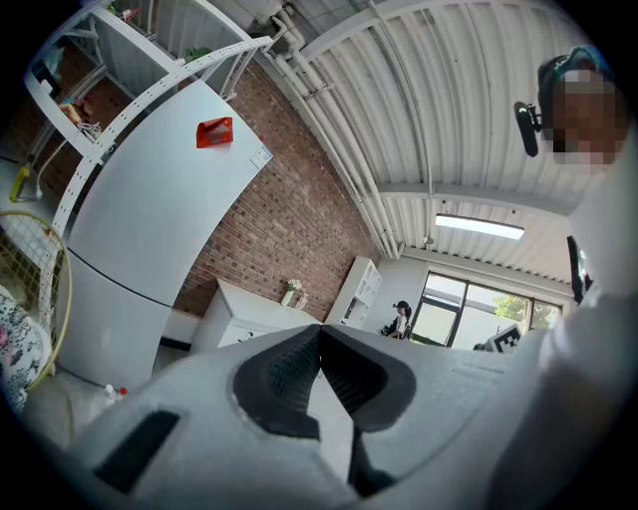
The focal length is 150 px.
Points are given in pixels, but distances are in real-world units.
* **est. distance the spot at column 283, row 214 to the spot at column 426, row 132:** 1.71 m
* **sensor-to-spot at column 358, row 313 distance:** 2.76 m
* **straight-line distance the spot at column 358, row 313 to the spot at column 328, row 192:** 2.26 m
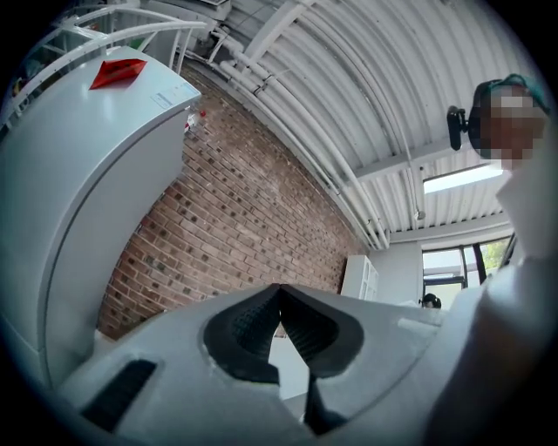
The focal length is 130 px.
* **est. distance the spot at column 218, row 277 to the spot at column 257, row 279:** 0.30 m
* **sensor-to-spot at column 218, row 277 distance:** 0.78 m
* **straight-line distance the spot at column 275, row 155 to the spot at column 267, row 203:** 0.55 m
